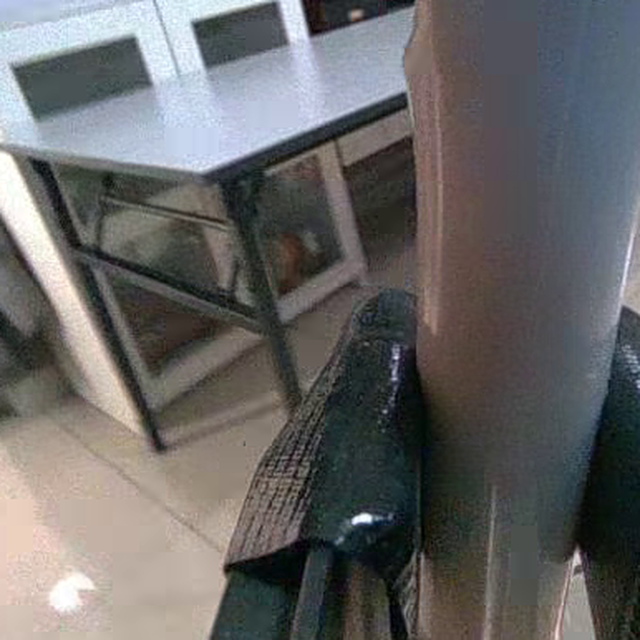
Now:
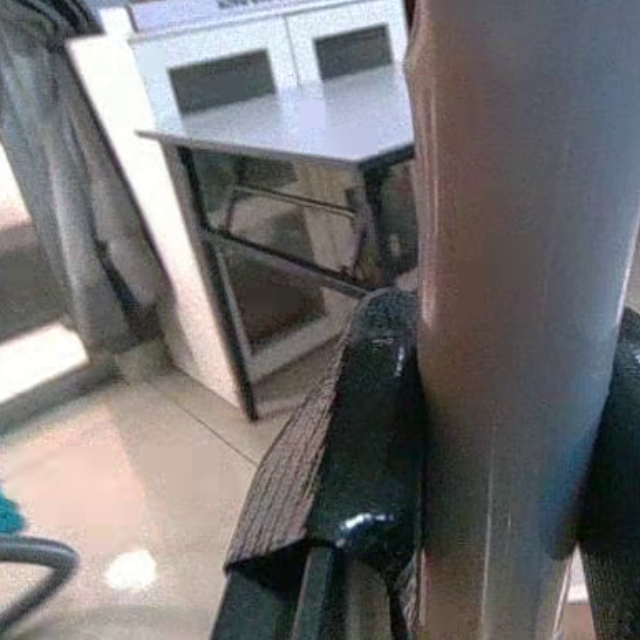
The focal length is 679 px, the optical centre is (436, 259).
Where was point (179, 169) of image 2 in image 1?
[37, 182]
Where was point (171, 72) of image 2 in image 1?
[19, 68]
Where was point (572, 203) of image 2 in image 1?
moved
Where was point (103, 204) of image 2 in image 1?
out of view
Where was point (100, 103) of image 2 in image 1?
out of view
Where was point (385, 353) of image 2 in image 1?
on the gripper
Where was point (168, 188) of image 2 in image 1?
[30, 202]
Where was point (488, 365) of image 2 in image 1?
on the gripper
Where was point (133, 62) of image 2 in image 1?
out of view
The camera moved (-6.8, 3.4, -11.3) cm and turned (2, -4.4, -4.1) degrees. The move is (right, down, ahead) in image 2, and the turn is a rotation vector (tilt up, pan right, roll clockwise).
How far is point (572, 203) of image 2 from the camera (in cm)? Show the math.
Match in image 1: it moved, so can't triangulate
Estimated depth: about 5.5 cm
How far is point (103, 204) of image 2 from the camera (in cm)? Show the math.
Match in image 1: out of view, so can't triangulate
Estimated depth: about 137.5 cm
